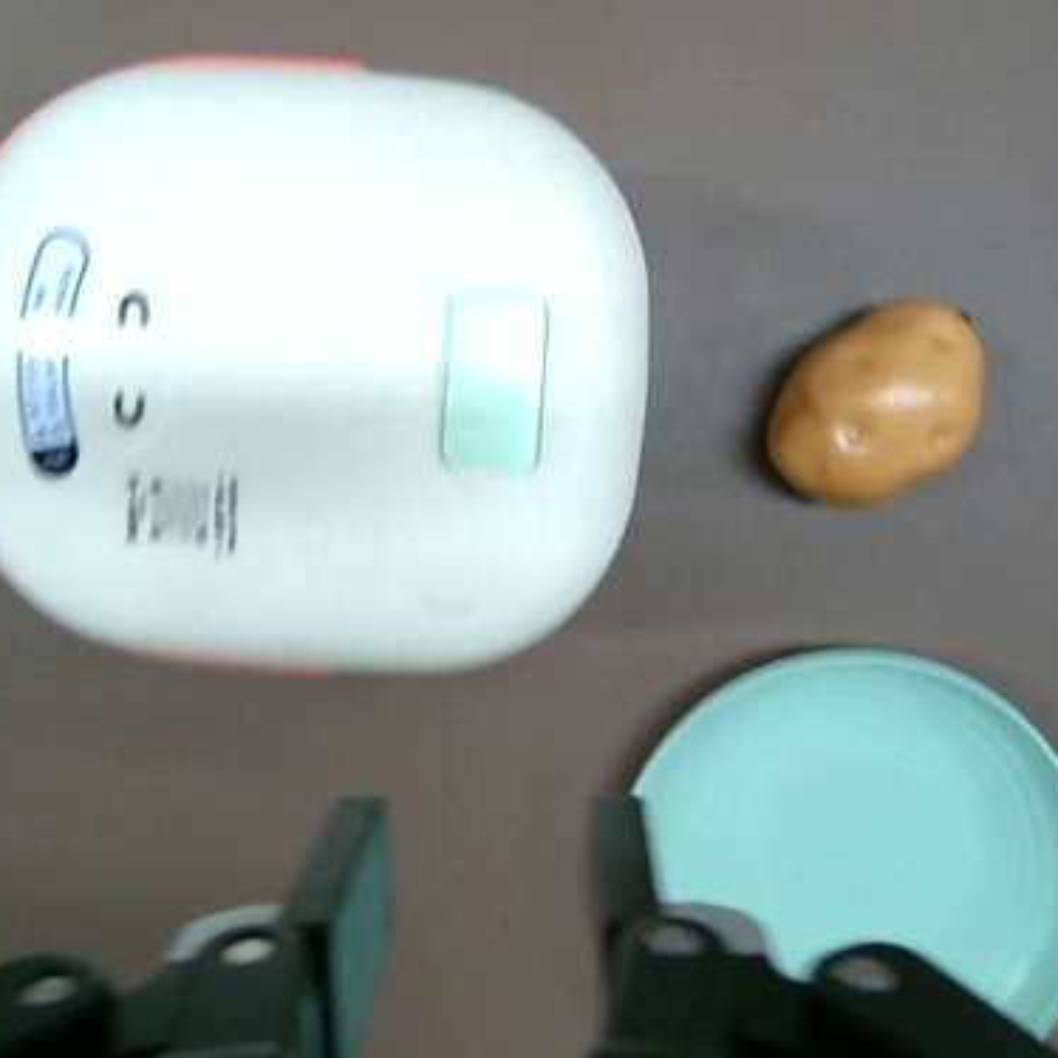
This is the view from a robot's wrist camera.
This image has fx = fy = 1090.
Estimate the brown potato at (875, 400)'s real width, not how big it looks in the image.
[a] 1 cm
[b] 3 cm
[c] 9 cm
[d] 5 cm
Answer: c
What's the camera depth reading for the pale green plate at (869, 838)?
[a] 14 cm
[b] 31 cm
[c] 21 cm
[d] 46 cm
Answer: d
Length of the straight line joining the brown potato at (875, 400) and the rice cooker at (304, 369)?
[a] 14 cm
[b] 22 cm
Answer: b
